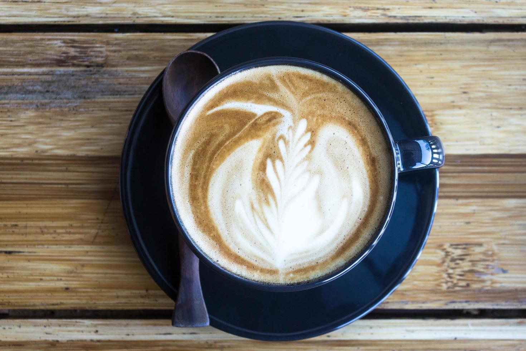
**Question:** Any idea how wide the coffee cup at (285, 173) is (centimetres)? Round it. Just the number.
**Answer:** 11

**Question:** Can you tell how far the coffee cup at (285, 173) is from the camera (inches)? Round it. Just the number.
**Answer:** 10

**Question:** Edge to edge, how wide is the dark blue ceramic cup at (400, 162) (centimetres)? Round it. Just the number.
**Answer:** 10

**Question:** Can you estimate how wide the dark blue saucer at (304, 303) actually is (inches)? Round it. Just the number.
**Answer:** 6

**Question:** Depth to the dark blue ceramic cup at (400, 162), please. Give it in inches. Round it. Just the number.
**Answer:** 10

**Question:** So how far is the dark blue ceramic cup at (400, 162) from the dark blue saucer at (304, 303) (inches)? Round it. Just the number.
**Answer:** 3

